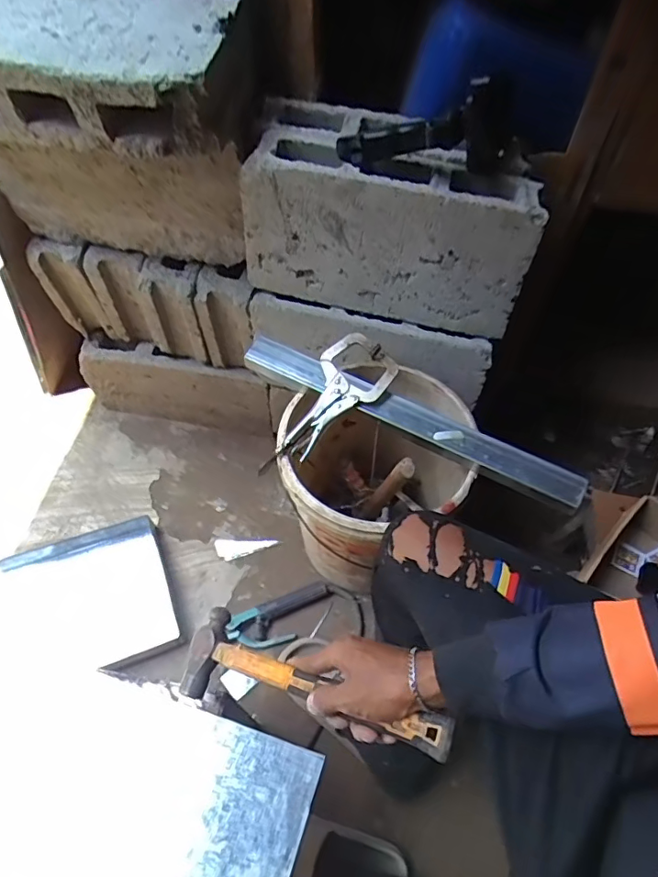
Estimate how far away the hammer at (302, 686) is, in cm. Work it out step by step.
Edges: (189, 655), (454, 725)
Real size across the view: about 26.6 cm
Size in pixels = sqrt((454 - 189)^2 + (725 - 655)^2) = 274 px
Focal length: about 520 px
Depth = focal length * real size / size in pixels = 520 * 26.6 / 274 = 50.5 cm
